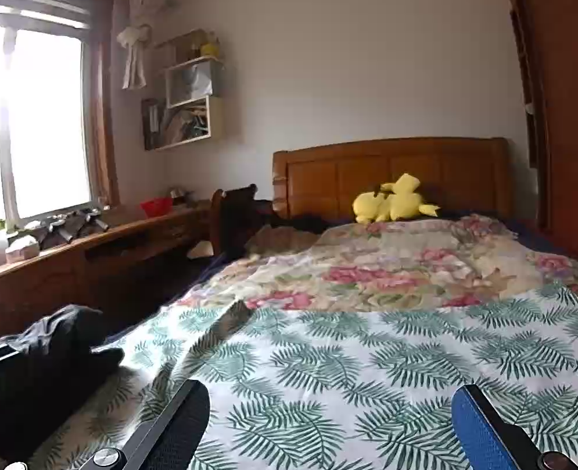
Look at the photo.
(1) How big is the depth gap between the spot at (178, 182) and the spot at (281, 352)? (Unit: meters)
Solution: 1.91 m.
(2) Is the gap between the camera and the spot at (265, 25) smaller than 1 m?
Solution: No.
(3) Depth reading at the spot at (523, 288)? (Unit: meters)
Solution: 0.79 m.
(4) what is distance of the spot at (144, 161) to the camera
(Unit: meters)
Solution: 2.37 m.
